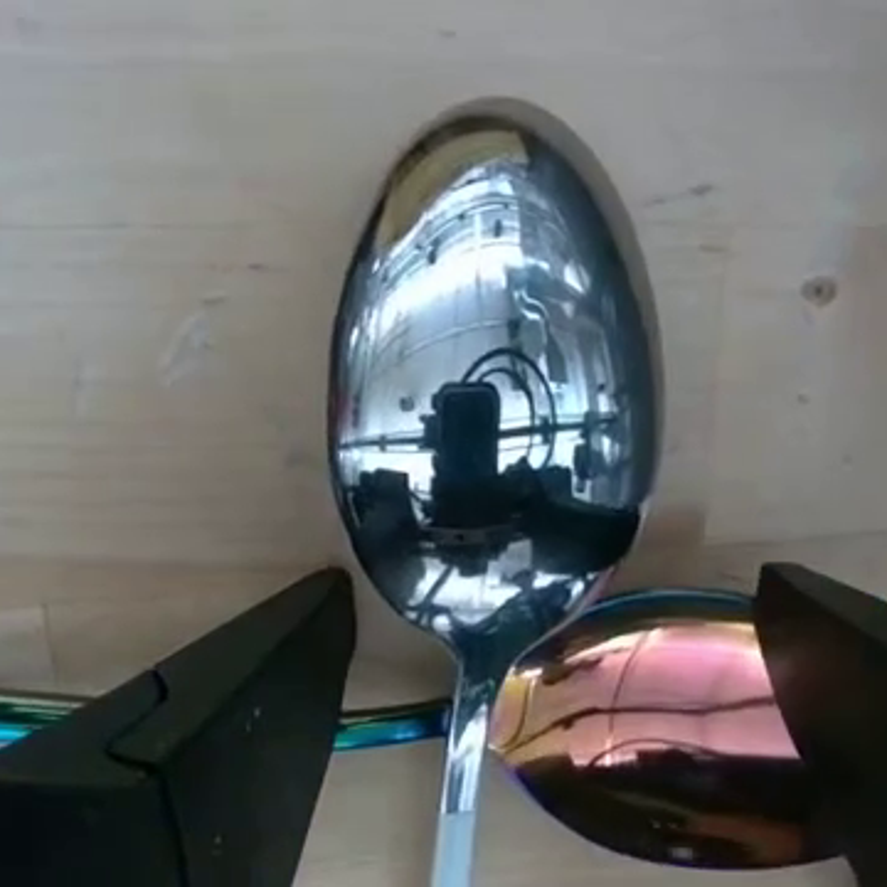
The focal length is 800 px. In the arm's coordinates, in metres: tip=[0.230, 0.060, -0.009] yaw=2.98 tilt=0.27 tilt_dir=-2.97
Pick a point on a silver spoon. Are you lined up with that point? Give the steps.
Silver spoon: pixel (491, 494)
Where the gripper would land: (545, 590)
Gap right in the picture: about -0.011 m
Gap up in the picture: about 0.018 m
Picture right, in the arm's axes = (cos(yaw), sin(yaw)) = (cos(2.98), sin(2.98)) = (-0.987, 0.161)
Picture up, in the arm's axes = (-sin(yaw), cos(yaw)) = (-0.161, -0.987)
Move = gap right * picture right + gap up * picture up = -0.011 * (-0.987, 0.161) + 0.018 * (-0.161, -0.987) = (0.008, -0.020) m
Goal = tip + move = (0.230, 0.060) + (0.008, -0.020) = (0.238, 0.040) m
Distance to move = sqrt(0.008^2 + (-0.020)^2) = 0.022 m
Lined up (within 0.02 m)? 0.022 >= 0.02, so no
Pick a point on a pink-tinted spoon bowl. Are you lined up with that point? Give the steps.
Pink-tinted spoon bowl: pixel (649, 728)
Where the gripper would land: (545, 590)
Gap right in the picture: about 0.011 m
Gap up in the picture: about -0.017 m
Picture right, in the arm's axes = (cos(yaw), sin(yaw)) = (cos(2.98), sin(2.98)) = (-0.987, 0.161)
Picture up, in the arm's axes = (-sin(yaw), cos(yaw)) = (-0.161, -0.987)
Move = gap right * picture right + gap up * picture up = 0.011 * (-0.987, 0.161) + (-0.017) * (-0.161, -0.987) = (-0.008, 0.019) m
Goal = tip + move = (0.230, 0.060) + (-0.008, 0.019) = (0.222, 0.079) m
Distance to move = sqrt((-0.008)^2 + 0.019^2) = 0.021 m
Lined up (within 0.02 m)? 0.021 >= 0.02, so no
